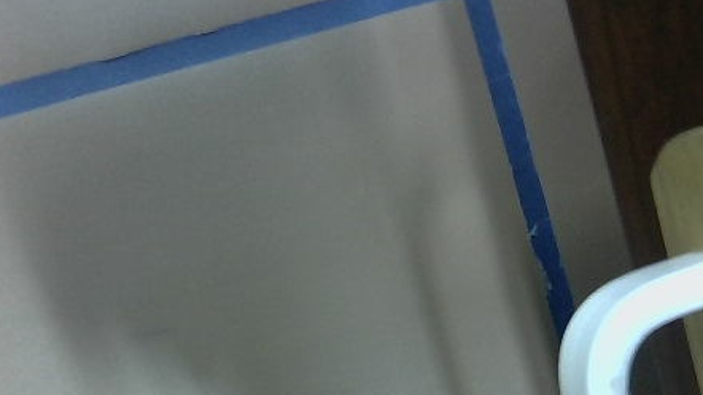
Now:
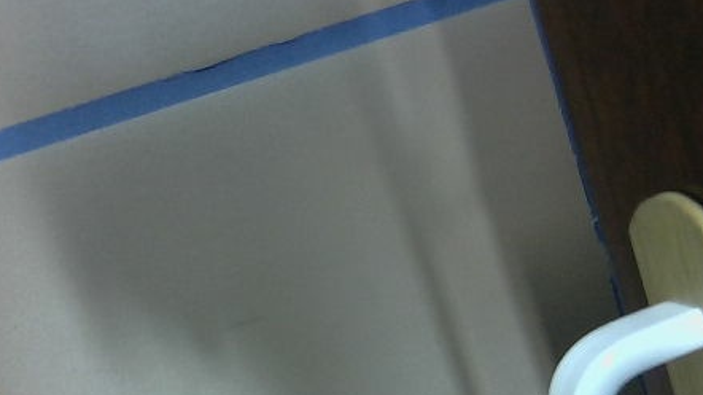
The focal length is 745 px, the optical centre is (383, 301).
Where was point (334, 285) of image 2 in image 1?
[251, 296]
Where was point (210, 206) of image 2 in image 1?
[116, 207]
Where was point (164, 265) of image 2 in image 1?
[64, 269]
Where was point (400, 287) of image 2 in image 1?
[322, 300]
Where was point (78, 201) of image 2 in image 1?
out of view
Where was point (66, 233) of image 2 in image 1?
out of view
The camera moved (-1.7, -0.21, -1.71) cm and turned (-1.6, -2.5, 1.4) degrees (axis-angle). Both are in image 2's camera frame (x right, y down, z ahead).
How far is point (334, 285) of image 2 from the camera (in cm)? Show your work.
Match in image 1: (251, 296)
Lens distortion: small
With the camera's turn undone = (251, 296) rotated by (1.6, 2.5, -1.4) degrees = (284, 278)
Shift in x = 284 − 334 = -50 px
Pixels from centre = 284 − 383 = -99 px
Depth = (focal length × move right − pixels from centre × move ahead) ÷ shift = (745 × (-1.7) − (-99) × (-1.71)) ÷ (-50) = (-1266.5 − 169.29) ÷ (-50) = -1435.79 ÷ (-50) = 28.7 cm
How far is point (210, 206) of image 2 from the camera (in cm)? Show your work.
Match in image 1: (116, 207)
Lens distortion: small
With the camera's turn undone = (116, 207) rotated by (1.6, 2.5, -1.4) degrees = (149, 193)
Shift in x = 149 − 210 = -61 px
Pixels from centre = 149 − 383 = -234 px
Depth = (focal length × move right − pixels from centre × move ahead) ÷ shift = (745 × (-1.7) − (-234) × (-1.71)) ÷ (-61) = (-1266.5 − 400.14) ÷ (-61) = -1666.64 ÷ (-61) = 27.3 cm
